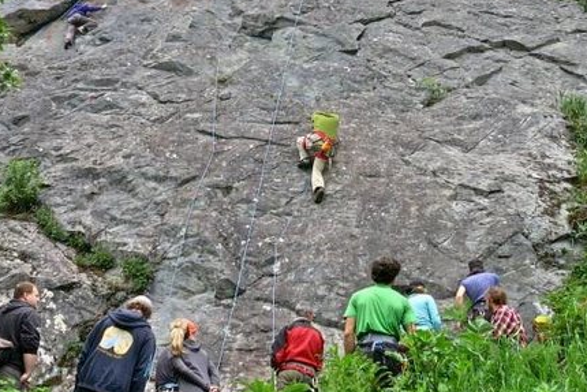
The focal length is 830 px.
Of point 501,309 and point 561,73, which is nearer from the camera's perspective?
point 501,309

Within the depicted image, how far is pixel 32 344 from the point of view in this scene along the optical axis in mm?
7056

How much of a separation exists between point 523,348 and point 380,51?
8592mm

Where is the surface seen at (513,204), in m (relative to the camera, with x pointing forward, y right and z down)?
(10.31, 2.76, 0.10)

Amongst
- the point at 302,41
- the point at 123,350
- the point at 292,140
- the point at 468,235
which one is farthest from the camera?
the point at 302,41

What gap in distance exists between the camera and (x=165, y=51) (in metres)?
14.2

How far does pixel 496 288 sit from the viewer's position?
7.63m

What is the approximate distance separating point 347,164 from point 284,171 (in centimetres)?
86

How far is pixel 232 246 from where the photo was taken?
33.5ft

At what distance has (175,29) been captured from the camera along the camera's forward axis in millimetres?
14751

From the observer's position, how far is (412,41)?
13804mm

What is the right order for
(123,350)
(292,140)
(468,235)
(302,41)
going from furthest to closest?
(302,41) > (292,140) > (468,235) > (123,350)

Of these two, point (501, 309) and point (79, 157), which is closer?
point (501, 309)

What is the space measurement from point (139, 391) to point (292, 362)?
1.26m

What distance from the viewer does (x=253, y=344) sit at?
8.91 m

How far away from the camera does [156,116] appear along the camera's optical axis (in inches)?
499

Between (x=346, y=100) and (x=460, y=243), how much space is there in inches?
140

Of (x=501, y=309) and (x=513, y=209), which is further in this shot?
(x=513, y=209)

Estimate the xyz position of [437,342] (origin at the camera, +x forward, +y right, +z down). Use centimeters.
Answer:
(463, 81, 82)

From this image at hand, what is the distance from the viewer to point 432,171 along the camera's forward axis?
10945 millimetres

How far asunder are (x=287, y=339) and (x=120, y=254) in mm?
3874

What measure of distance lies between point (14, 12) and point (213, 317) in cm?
1030

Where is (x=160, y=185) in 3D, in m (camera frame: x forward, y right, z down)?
(11.31, -1.81, -0.15)
